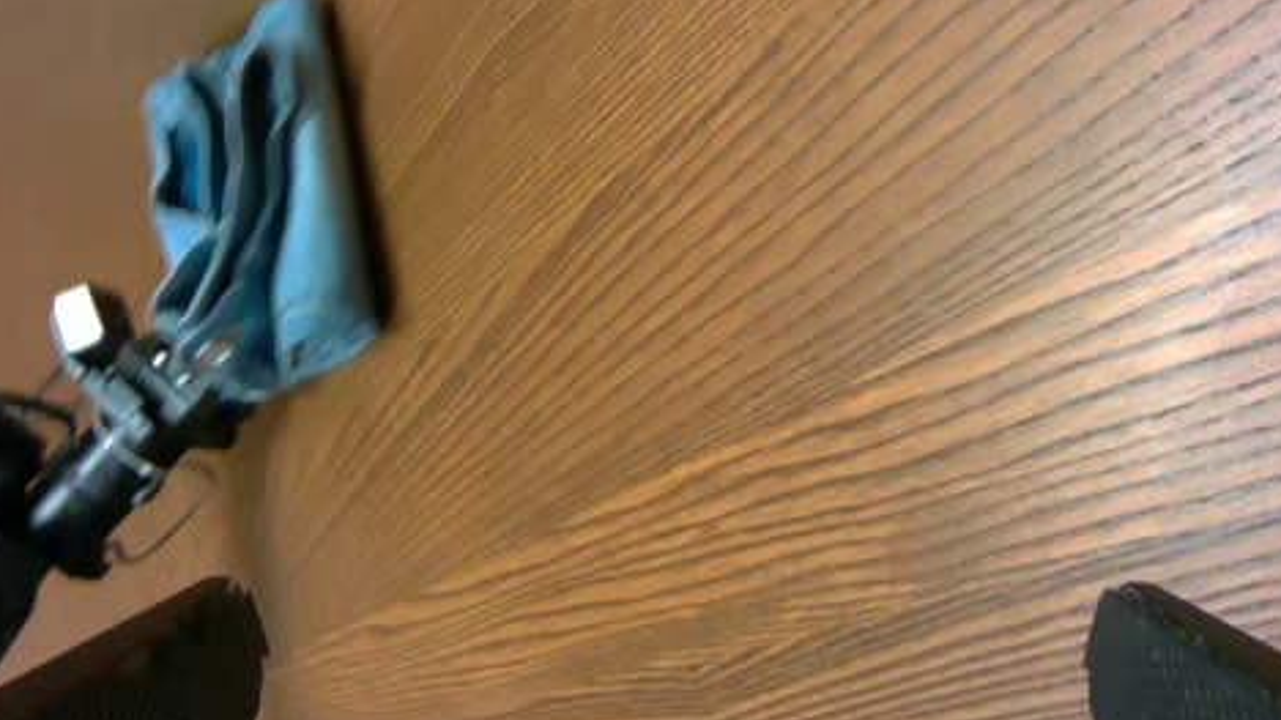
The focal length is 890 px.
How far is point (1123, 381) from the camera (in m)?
0.23
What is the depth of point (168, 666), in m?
0.08
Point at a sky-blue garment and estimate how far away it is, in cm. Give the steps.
Position in the image: (264, 297)
Edge pixels: (218, 54), (279, 388)
Apparent size = sqrt((279 - 218)**2 + (388 - 54)**2) = 340 px
Physical size ~ 19.8 cm
Distance from the camera = focal length * physical size / apparent size = 890 * 19.8 / 340 = 51.8 cm
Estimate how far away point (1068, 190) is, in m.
0.24
